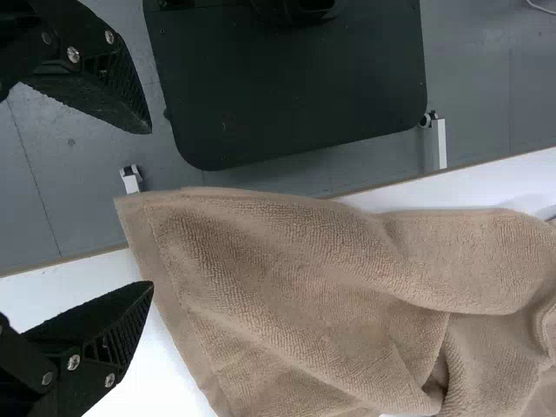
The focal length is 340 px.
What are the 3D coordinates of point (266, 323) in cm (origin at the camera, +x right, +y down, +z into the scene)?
(-1.1, 8.4, 24.4)

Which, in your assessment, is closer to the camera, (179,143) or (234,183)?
(179,143)

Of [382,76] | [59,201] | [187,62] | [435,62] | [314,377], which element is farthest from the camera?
[435,62]

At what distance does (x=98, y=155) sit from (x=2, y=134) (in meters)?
0.24

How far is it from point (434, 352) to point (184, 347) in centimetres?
20.4

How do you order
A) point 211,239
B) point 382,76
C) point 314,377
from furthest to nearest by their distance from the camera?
point 382,76 > point 314,377 > point 211,239

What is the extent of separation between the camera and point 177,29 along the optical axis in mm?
639

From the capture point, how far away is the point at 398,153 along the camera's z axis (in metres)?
1.18

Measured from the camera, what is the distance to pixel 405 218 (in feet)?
0.94

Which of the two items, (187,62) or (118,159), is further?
(118,159)

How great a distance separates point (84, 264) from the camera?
0.22 metres

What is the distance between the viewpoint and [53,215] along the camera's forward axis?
3.012ft

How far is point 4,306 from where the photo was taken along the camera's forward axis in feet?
0.68

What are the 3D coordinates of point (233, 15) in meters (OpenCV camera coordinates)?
(-0.095, -0.375, 0.664)

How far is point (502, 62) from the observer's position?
49.78 inches

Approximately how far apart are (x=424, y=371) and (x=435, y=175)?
16.6 centimetres

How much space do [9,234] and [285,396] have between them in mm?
964

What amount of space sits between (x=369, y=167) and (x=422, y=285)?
0.94 metres

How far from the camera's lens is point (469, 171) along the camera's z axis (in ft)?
0.99

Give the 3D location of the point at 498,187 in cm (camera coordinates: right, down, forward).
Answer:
(20.0, -1.8, 31.4)

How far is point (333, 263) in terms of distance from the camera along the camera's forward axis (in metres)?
0.25

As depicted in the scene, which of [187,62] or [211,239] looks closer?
[211,239]

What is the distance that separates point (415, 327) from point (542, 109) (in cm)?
147.6
